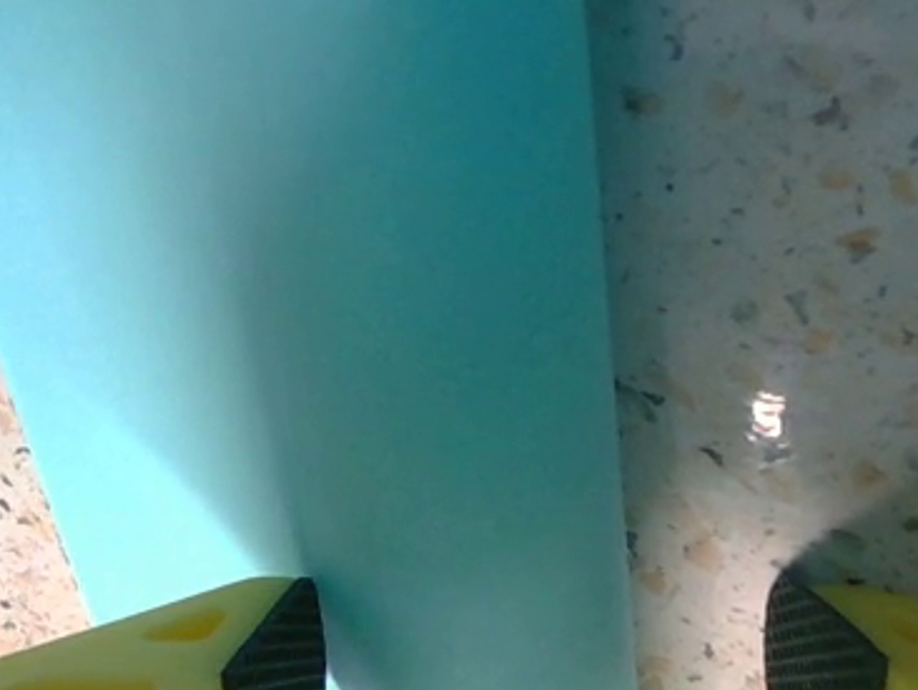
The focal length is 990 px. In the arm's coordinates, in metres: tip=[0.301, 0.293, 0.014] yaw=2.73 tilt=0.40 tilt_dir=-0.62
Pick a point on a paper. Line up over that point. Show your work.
Paper: at (262, 151)
Where the gripper would land: (555, 625)
Gap right in the image: about -0.022 m
Gap up in the image: about 0.045 m
Image right, in the arm's axes = (cos(yaw), sin(yaw)) = (cos(2.73), sin(2.73)) = (-0.916, 0.400)
Image up, in the arm's axes = (-sin(yaw), cos(yaw)) = (-0.400, -0.916)
Move = gap right * image right + gap up * image up = -0.022 * (-0.916, 0.400) + 0.045 * (-0.400, -0.916) = (0.002, -0.050) m
New position = tip + move = (0.301, 0.293) + (0.002, -0.050) = (0.303, 0.243) m
Distance to move = sqrt(0.002^2 + (-0.050)^2) = 0.050 m
Already lined up (within 0.02 m)? 0.050 >= 0.02, so no
